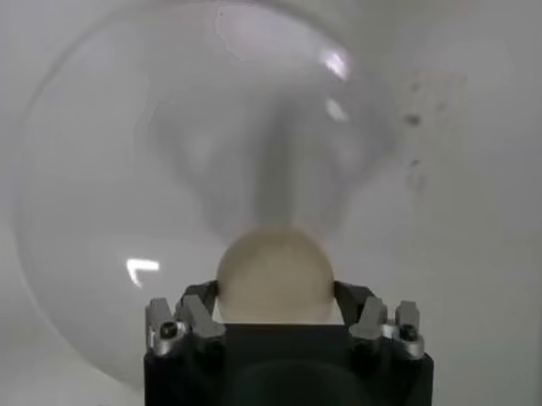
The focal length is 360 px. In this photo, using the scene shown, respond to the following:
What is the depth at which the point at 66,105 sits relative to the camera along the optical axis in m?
0.273

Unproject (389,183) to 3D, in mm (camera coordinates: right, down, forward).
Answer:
(103, -17, 321)

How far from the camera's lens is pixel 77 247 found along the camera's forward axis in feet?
0.941

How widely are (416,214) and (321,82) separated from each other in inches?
5.80

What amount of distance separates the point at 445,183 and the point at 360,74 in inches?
5.03

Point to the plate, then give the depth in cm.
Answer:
[99, 198], 28.6 cm

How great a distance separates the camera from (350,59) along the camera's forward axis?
0.304 meters

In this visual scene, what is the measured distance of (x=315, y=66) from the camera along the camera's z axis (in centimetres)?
29.0

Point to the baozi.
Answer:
[274,276]

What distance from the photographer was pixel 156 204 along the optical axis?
11.61 inches

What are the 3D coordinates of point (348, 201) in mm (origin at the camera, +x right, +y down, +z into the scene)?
(67, -1, 316)

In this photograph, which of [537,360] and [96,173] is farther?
[537,360]

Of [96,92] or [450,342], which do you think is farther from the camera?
[450,342]

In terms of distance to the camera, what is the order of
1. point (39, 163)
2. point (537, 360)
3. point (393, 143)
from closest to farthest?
1. point (39, 163)
2. point (393, 143)
3. point (537, 360)

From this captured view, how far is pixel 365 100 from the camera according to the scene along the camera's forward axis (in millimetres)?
308

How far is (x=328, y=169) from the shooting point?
314 millimetres

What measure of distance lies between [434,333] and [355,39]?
0.279 meters

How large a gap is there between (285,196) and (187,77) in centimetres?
12.7

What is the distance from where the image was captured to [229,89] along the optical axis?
11.62 inches
